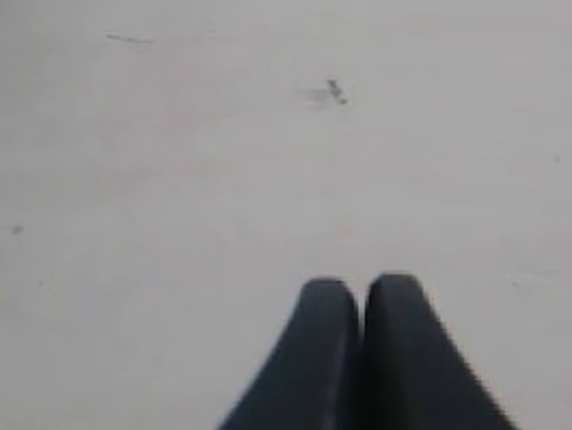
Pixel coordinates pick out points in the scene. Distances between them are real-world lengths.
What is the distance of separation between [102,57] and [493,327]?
22.4 centimetres

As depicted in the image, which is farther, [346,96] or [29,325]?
[346,96]

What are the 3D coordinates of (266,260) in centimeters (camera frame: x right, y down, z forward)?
(-0.6, 1.5, 36.9)

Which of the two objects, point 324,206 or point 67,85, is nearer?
point 324,206

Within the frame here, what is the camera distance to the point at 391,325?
0.104m

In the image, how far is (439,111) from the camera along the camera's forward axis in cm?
41.5

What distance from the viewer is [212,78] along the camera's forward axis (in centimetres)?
44.9

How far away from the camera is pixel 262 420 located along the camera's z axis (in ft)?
0.290

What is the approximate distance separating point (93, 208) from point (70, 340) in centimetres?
6.0

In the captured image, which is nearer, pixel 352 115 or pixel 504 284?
pixel 504 284

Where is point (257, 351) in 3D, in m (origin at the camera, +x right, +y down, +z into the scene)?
(-0.008, 0.042, 0.341)

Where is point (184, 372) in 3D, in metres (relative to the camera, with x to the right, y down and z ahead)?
(-0.030, 0.047, 0.339)

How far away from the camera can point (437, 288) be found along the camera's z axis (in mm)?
348

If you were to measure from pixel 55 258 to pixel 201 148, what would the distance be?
70 mm

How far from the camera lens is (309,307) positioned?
109 mm

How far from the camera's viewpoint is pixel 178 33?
0.476 meters

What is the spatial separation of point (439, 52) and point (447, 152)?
0.214 ft

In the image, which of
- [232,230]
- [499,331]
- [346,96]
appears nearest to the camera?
[499,331]

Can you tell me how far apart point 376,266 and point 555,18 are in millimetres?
163

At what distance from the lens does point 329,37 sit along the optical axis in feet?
1.513

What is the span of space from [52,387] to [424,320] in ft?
0.840

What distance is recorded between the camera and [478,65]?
0.432 metres

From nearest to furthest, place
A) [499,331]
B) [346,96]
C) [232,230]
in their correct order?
[499,331] → [232,230] → [346,96]
